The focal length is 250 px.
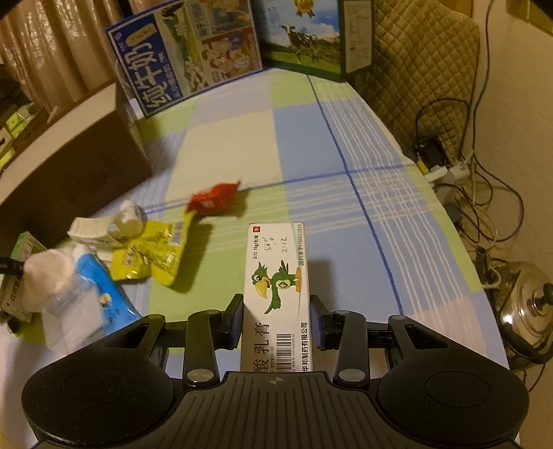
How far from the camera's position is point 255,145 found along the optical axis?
333mm

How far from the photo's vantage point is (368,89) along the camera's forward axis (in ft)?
1.764

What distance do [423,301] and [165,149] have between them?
0.399 m

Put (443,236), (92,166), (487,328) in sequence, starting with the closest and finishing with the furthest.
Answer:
1. (487,328)
2. (443,236)
3. (92,166)

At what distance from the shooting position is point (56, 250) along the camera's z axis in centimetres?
25.0

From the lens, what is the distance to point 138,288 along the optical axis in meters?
0.236

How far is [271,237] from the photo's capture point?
0.501 feet

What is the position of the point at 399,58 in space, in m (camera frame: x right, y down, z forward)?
(0.298, -0.440, 0.462)

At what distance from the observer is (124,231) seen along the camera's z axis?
250 mm

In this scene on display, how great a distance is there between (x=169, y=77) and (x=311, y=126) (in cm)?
31.2

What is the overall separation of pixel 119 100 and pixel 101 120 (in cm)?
8.3

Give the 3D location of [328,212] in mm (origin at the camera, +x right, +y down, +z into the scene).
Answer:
(53, -26, 255)

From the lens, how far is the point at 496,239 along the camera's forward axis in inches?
19.51

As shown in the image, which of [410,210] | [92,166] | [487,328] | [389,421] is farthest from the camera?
[92,166]

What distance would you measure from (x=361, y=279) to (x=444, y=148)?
0.731m

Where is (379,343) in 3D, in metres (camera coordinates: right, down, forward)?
(0.038, 0.038, 0.084)

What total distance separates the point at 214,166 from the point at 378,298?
24.9 centimetres

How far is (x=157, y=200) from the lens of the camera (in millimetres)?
302

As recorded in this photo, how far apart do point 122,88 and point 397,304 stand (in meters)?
0.529

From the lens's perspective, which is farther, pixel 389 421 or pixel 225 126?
pixel 225 126

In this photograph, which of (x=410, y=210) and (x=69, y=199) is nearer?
(x=410, y=210)

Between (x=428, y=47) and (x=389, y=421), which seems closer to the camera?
(x=389, y=421)

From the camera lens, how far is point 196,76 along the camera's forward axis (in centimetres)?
43.2
